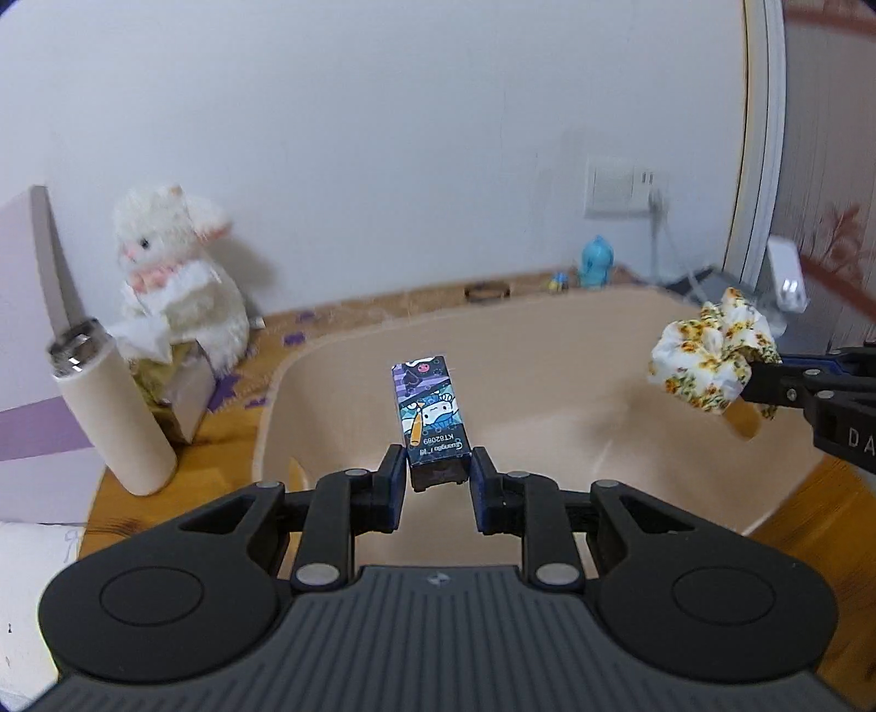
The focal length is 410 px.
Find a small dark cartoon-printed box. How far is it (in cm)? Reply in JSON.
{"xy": [433, 429], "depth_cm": 14.3}
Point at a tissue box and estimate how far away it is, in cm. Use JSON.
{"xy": [178, 389], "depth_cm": 33.3}
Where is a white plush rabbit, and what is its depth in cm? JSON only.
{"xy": [174, 282], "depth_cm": 36.0}
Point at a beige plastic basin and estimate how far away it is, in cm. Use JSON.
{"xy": [554, 394], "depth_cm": 33.3}
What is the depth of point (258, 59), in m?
0.353
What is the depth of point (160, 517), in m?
0.269
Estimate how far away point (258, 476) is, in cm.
16.6
